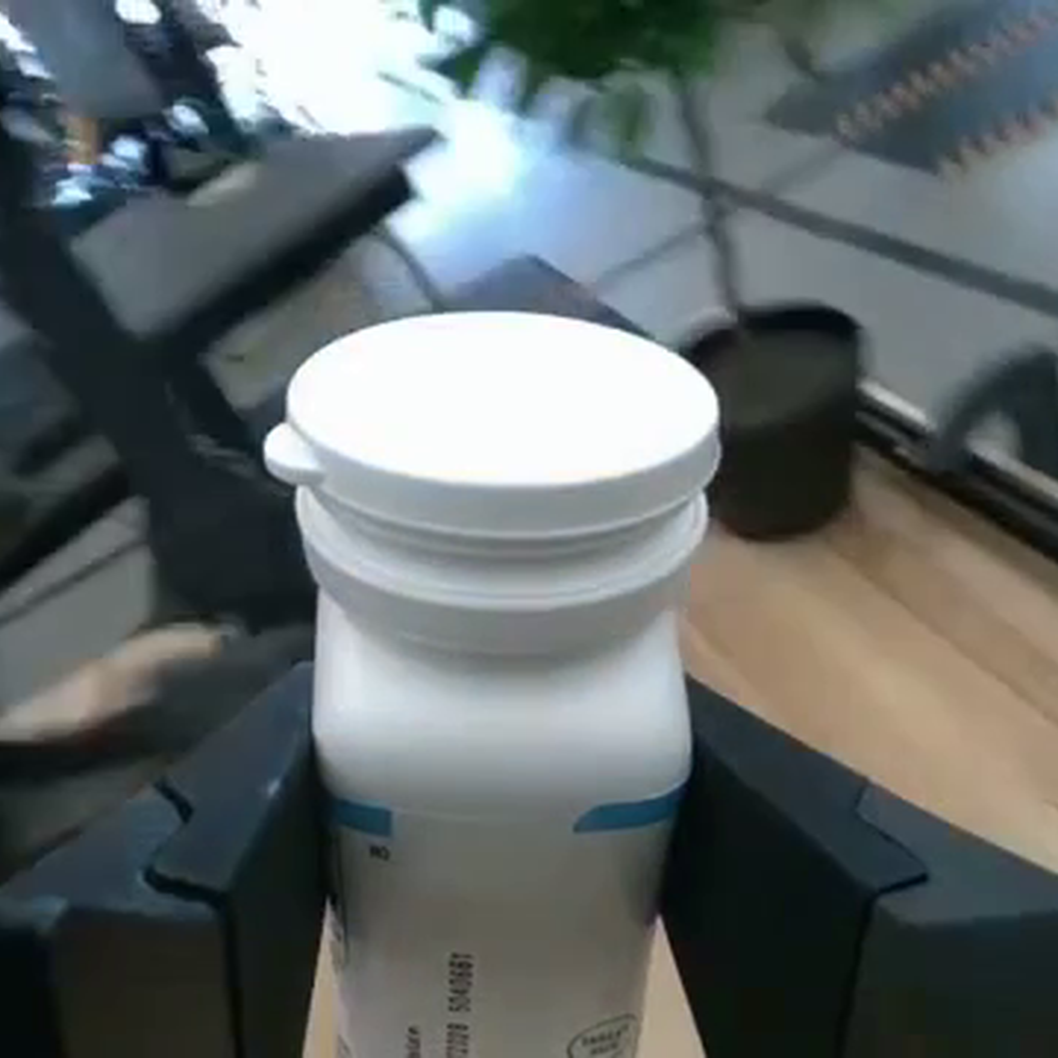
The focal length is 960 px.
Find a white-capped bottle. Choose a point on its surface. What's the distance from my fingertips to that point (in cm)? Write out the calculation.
Where the fingertips would meet: at (492, 698), depth ≈ 10.9 cm
White-capped bottle: at (498, 692), depth ≈ 8.0 cm
Forward = object depth - fingertip depth = 8.0 - 10.9 = -2.9 cm
Right of the fingertips ≈ -0.2 cm
Down from the fingertips ≈ -0.5 cm
Straight-line distance = sqrt(forward^2 + right^2 + down^2) = sqrt((-2.9)^2 + (-0.2)^2 + (-0.5)^2) = 2.9 cm
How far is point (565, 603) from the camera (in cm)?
7.6
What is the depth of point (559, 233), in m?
2.667
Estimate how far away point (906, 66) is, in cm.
291.2
